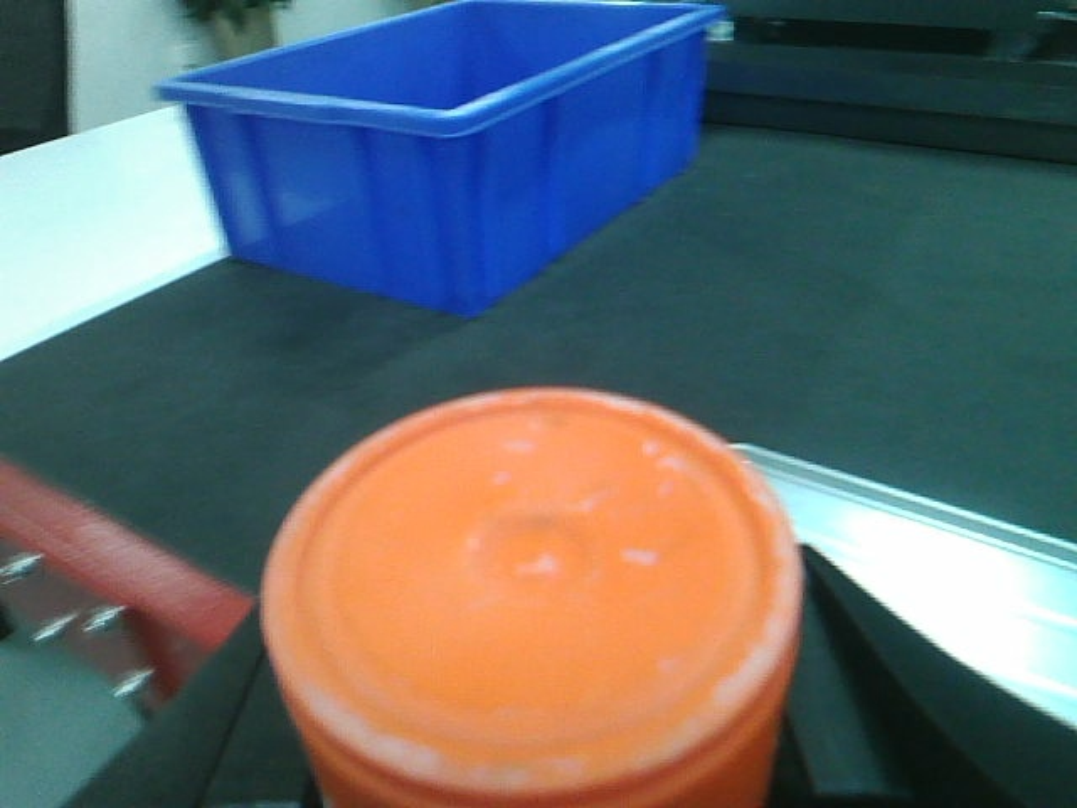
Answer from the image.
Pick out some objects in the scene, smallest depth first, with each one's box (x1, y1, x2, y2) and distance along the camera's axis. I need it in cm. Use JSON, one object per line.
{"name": "silver metal tray", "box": [737, 444, 1077, 727], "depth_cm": 41.4}
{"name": "blue plastic bin", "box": [158, 0, 724, 315], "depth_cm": 62.5}

